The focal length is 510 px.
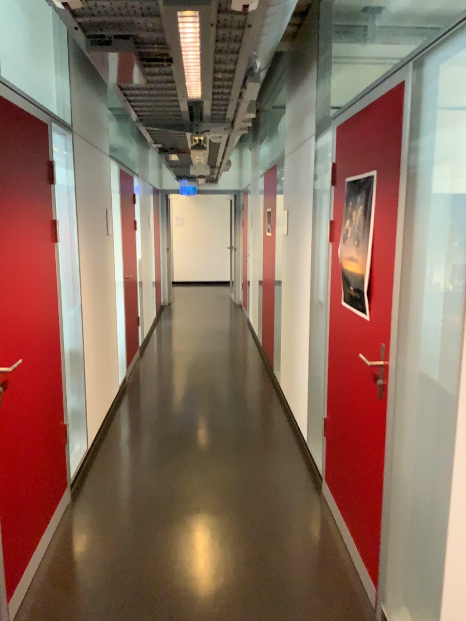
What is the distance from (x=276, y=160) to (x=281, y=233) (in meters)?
0.79

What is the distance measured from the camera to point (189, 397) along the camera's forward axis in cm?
468

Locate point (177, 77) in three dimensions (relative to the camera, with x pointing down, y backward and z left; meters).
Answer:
(-1.08, -2.44, 0.26)

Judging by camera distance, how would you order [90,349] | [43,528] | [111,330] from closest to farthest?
[43,528] < [90,349] < [111,330]

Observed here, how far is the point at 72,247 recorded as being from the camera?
3000 millimetres

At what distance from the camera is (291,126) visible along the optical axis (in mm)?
3908

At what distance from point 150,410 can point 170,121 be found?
234 cm

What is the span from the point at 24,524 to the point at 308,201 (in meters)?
2.47

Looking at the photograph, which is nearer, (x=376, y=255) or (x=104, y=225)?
(x=376, y=255)

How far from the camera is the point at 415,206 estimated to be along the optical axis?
186 cm

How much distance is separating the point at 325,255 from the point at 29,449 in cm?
192

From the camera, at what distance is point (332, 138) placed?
10.1 feet

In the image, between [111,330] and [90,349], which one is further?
[111,330]

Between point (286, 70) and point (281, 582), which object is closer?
point (281, 582)

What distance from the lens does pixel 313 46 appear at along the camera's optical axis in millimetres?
3176

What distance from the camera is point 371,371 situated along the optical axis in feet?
6.93

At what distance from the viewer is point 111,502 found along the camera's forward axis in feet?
9.64

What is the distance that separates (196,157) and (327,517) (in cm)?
346

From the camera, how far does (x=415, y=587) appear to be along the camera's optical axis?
5.85 feet

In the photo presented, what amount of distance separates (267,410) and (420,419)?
2.71 metres

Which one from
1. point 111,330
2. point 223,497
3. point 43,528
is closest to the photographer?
point 43,528

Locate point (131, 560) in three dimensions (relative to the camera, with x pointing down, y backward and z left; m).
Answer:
(1.23, -2.44, 0.48)

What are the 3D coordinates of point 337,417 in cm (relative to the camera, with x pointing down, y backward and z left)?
(59, -267, -55)
